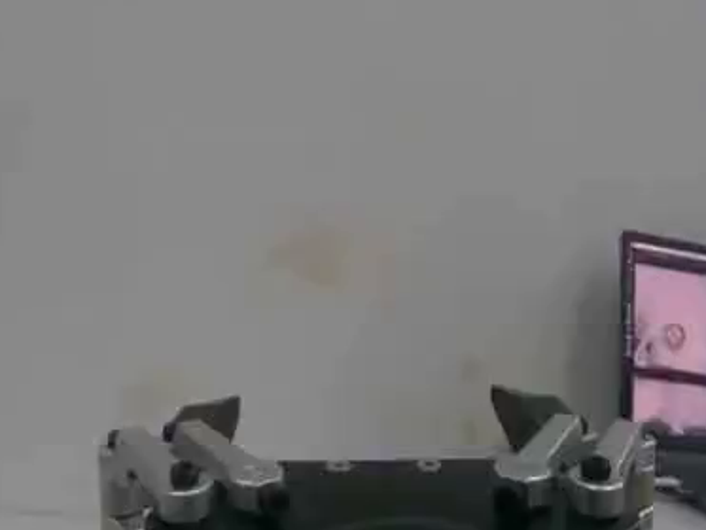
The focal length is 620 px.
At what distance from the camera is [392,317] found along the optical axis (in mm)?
716

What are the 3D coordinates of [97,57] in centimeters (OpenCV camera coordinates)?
(-26.9, -21.7, 63.6)

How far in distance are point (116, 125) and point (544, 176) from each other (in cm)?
49.6

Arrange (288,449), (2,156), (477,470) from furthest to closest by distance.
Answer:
1. (288,449)
2. (2,156)
3. (477,470)

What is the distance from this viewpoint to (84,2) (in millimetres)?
632

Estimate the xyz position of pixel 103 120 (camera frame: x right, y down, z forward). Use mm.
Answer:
(-263, -152, 640)

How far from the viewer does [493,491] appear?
0.435 feet

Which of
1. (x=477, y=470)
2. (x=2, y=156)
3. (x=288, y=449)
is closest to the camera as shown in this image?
(x=477, y=470)

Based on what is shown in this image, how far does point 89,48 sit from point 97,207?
0.166 meters

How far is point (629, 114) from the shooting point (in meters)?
0.775

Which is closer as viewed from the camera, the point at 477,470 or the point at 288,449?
the point at 477,470

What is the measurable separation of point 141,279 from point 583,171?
1.767ft

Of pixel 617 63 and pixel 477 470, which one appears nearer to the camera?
pixel 477 470

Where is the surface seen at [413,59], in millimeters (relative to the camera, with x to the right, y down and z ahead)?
(69, -236, 710)

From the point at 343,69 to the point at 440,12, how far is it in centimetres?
13.6

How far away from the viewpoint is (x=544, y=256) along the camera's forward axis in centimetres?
75.7

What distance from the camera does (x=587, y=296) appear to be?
0.772 meters

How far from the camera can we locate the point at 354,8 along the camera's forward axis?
69.3 cm

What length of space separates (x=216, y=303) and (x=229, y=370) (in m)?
0.075

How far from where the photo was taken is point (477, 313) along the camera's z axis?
0.739m

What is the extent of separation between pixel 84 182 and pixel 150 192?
6.8cm

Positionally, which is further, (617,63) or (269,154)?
(617,63)

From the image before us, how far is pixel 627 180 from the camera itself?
77.8 cm
